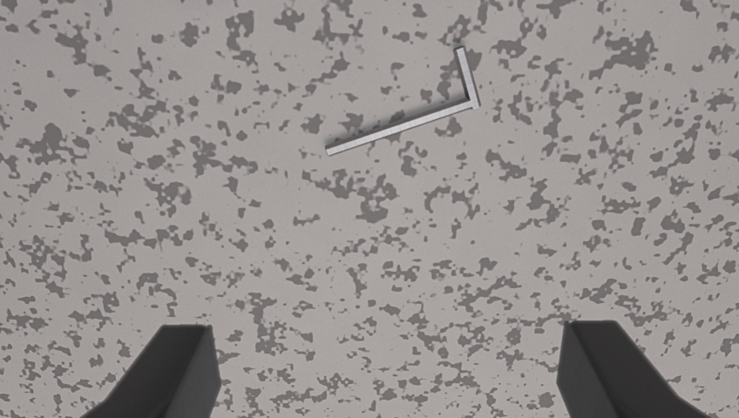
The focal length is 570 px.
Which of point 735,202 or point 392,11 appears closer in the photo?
point 392,11

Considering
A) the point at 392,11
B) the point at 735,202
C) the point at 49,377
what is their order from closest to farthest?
the point at 392,11, the point at 735,202, the point at 49,377

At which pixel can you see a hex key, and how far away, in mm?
(421, 117), 177 mm

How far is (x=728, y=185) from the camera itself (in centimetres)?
19.1

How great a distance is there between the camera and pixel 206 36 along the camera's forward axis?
0.169m

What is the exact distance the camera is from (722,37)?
17.2 centimetres

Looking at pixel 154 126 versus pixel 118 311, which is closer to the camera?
pixel 154 126

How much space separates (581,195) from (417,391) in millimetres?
98

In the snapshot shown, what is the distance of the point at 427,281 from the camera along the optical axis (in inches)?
8.06

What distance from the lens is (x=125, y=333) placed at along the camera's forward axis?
0.212 m

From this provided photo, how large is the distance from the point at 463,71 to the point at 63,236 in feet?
0.472

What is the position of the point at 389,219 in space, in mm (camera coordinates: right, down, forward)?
(7, 3, 194)

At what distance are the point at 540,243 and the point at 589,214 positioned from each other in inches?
0.74

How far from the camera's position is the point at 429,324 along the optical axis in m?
0.212

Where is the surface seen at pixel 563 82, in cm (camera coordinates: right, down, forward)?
(6.0, -3.9, 17.6)

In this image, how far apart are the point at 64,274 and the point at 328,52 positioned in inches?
4.80

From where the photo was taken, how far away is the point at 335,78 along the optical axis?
17.5 centimetres

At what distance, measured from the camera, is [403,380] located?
223 mm
